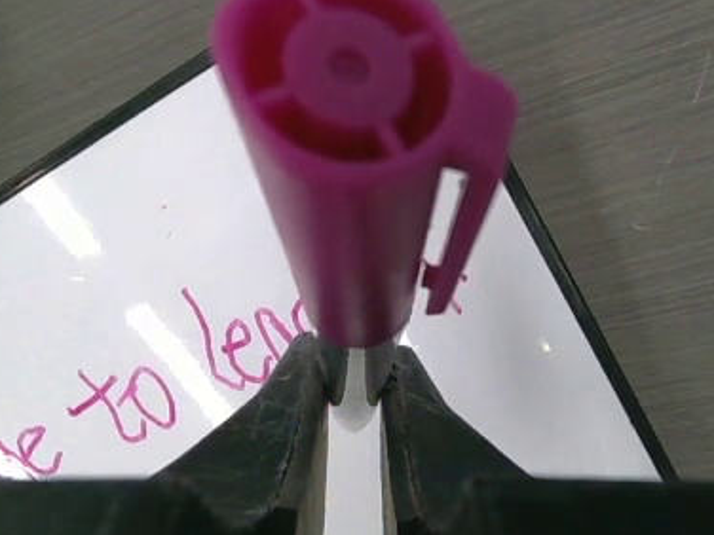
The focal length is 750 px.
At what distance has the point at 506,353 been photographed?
256 millimetres

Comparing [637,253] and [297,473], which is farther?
[637,253]

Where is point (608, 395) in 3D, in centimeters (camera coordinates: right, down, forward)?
(8.6, 4.4, 25.2)

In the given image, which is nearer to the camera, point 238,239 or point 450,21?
point 238,239

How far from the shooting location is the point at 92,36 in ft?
1.828

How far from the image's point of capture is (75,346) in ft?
0.957

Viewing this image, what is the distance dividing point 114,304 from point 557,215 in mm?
218

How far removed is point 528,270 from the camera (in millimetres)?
245

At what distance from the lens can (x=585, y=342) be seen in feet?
0.815

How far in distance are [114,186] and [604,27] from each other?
26.6cm

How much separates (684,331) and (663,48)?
0.144 m

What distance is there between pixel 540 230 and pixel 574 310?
0.097ft

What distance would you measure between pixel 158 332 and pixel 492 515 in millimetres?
259

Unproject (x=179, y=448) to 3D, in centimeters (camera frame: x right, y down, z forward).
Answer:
(-7.0, 7.2, 29.6)

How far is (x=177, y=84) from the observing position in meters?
0.252

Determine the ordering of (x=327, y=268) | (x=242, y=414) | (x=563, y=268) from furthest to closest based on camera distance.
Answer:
1. (x=563, y=268)
2. (x=242, y=414)
3. (x=327, y=268)

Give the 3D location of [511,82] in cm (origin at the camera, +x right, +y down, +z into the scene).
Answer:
(8.4, -10.1, 40.3)

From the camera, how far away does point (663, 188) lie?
35.6 cm

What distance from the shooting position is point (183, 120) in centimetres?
25.4

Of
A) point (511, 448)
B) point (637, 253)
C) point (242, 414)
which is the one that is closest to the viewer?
point (242, 414)

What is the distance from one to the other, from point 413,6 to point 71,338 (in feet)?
0.860

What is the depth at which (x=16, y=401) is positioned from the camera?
1.004 feet

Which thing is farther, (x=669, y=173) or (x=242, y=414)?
(x=669, y=173)
